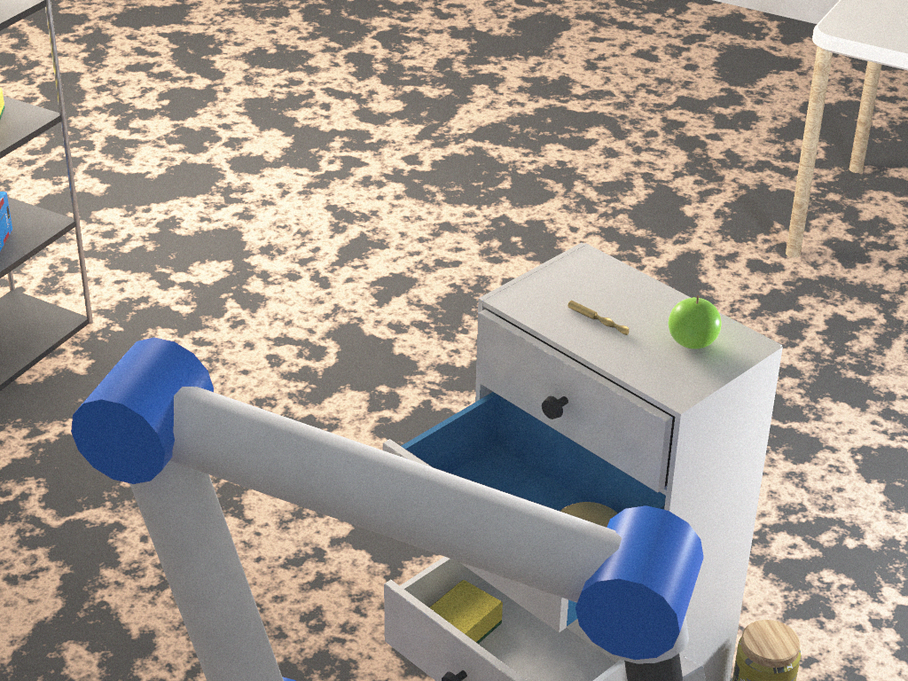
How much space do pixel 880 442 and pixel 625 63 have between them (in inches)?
55.97

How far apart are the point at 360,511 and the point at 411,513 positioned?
5.2 centimetres

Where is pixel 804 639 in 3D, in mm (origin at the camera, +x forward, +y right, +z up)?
(2362, 495, -423)

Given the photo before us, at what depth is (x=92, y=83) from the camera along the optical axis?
3.737 metres

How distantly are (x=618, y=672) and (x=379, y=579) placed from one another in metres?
0.518

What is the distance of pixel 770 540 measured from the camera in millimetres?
2532

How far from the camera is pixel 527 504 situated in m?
1.673

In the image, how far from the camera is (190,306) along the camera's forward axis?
3.021 m

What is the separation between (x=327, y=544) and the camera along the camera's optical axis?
2510mm

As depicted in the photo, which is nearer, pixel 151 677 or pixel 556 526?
pixel 556 526

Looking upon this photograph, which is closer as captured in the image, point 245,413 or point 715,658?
point 245,413

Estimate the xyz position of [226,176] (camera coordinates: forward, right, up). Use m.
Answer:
(3.406, -0.463, 0.333)

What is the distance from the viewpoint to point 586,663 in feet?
7.049

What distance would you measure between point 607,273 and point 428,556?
0.627 metres

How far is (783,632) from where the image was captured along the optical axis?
2180 millimetres

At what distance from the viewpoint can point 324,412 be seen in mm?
2772

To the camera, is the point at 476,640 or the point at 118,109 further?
the point at 118,109
